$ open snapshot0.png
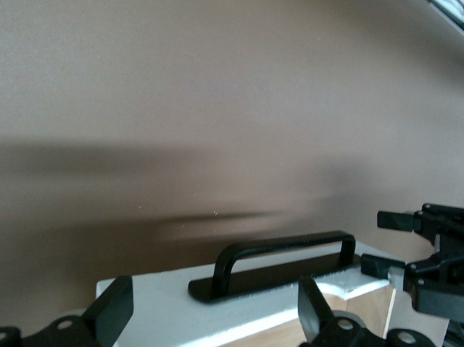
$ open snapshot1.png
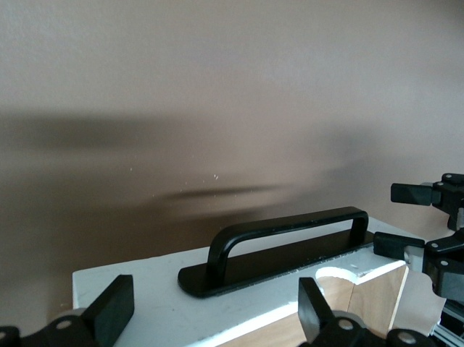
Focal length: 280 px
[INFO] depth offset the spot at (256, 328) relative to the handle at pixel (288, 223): -58 millimeters.
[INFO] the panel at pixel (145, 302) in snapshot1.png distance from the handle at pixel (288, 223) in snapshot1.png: 126 millimeters.
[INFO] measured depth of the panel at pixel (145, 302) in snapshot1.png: 174 millimeters.
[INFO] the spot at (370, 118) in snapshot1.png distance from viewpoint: 488 millimeters.
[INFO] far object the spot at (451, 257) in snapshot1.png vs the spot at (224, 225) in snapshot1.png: The spot at (224, 225) in snapshot1.png.
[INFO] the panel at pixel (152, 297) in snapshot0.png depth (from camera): 207 millimeters.
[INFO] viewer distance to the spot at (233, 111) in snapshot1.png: 328 millimeters.
